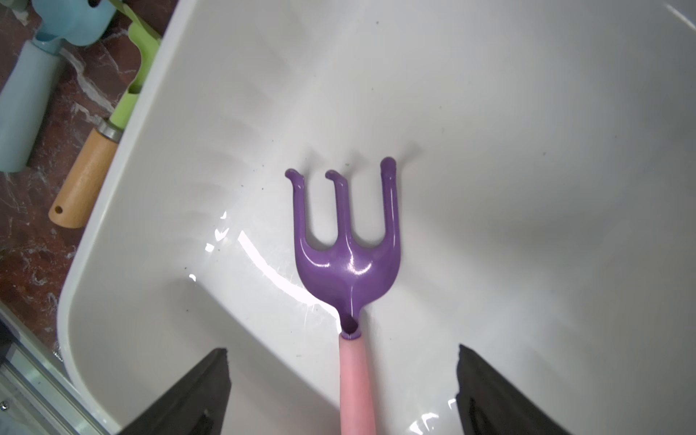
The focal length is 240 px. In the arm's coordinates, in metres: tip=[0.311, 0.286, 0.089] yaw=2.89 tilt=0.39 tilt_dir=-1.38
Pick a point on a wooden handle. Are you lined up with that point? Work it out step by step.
Wooden handle: at (73, 204)
Where the gripper would land: (359, 289)
Offset right in the picture ≈ -0.221 m
Offset up in the picture ≈ 0.049 m
Picture right, in the arm's axes = (cos(yaw), sin(yaw)) = (cos(2.89), sin(2.89)) = (-0.969, 0.249)
Picture up, in the arm's axes = (-sin(yaw), cos(yaw)) = (-0.249, -0.969)
Move = offset right × picture right + offset up × picture up = -0.221 × (-0.969, 0.249) + 0.049 × (-0.249, -0.969) = (0.202, -0.103) m
Goal = tip + move = (0.311, 0.286) + (0.202, -0.103) = (0.513, 0.183) m
Length of the move = √(0.202² + (-0.103)²) = 0.227 m
Lined up (within 0.02 m)? 0.227 ≥ 0.02, so no
